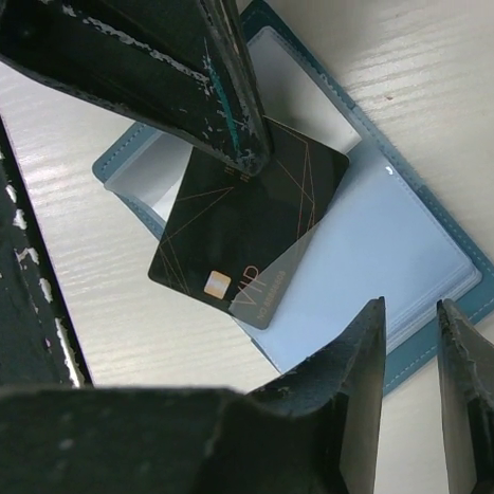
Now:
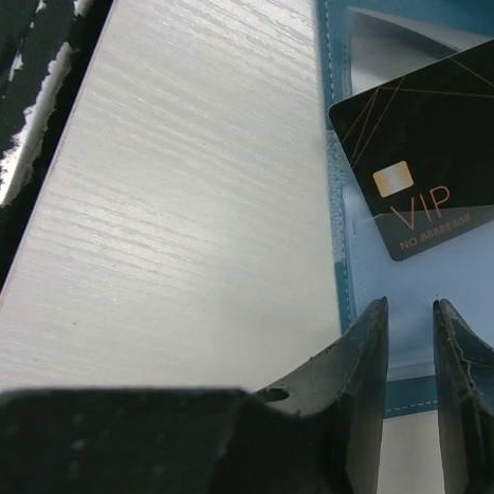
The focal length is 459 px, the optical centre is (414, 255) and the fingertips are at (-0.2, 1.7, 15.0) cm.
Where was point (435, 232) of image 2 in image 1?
[270, 295]
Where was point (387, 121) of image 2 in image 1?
[181, 258]
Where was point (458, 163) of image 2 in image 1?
[243, 246]
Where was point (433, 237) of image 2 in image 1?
[272, 299]
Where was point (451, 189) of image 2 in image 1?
[254, 264]
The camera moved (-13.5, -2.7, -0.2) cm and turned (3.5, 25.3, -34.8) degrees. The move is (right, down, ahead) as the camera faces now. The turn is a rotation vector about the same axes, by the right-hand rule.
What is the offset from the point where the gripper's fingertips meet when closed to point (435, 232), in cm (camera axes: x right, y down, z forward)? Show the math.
Match in image 1: (270, 295)
Lens distortion: small
With the camera's turn undone = (270, 295) rotated by (-3.5, -25.3, 34.8) degrees = (-1, 149)
Disparity in x = -1 - 435 = -436 px
Pixels from centre = -1 - 414 = -415 px
Depth = (focal length * move right - pixels from centre * move ahead) / disparity = (459 * (-13.5) - (-415) * (-0.2)) / (-436) = (-6196.5 - 83) / (-436) = -6279.5 / (-436) = 14.4 cm
Right of the camera = (x - centre x) * depth / focal length = (435 - 414) * 14.4 / 459 = 0.7 cm
Down from the camera = (y - centre y) * depth / focal length = (232 - 255) * 14.4 / 459 = -0.7 cm
From the fingertips = (right, down, depth) - fingertips = (0.7, -0.7, 14.4) - (-0.2, 1.7, 15.0) = (0.9, -2.4, -0.6) cm
Between the fingers? no
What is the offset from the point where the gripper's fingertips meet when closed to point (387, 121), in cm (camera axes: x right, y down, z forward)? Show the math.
Match in image 1: (181, 258)
Lens distortion: small
With the camera's turn undone = (181, 258) rotated by (-3.5, -25.3, 34.8) degrees = (-99, 26)
Disparity in x = -99 - 387 = -486 px
Pixels from centre = -99 - 414 = -513 px
Depth = (focal length * move right - pixels from centre * move ahead) / disparity = (459 * (-13.5) - (-513) * (-0.2)) / (-486) = (-6196.5 - 102.6) / (-486) = -6299.1 / (-486) = 13.0 cm
Right of the camera = (x - centre x) * depth / focal length = (387 - 414) * 13.0 / 459 = -0.8 cm
Down from the camera = (y - centre y) * depth / focal length = (121 - 255) * 13.0 / 459 = -3.8 cm
From the fingertips = (right, down, depth) - fingertips = (-0.8, -3.8, 13.0) - (-0.2, 1.7, 15.0) = (-0.6, -5.5, -2.0) cm
Between the fingers? no
